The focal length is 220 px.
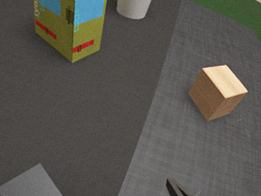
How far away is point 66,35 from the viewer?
231mm

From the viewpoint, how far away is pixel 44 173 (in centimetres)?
13.0

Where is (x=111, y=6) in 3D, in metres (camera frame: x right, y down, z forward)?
(-0.030, -0.160, 0.367)

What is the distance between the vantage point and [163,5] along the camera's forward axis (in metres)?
0.417

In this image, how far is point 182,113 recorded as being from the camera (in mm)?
239

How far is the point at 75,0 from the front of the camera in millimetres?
192

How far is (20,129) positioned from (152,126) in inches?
4.96

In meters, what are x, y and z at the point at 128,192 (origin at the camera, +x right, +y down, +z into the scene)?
(0.000, 0.076, 0.170)

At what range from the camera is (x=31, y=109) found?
19.8 cm

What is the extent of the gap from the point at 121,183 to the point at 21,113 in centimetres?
11.3

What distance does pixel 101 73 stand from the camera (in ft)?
0.822

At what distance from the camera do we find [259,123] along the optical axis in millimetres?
262

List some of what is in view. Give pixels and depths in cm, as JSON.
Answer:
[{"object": "box", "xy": [69, 14], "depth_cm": 20.9}, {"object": "cube", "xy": [216, 91], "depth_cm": 21.9}]
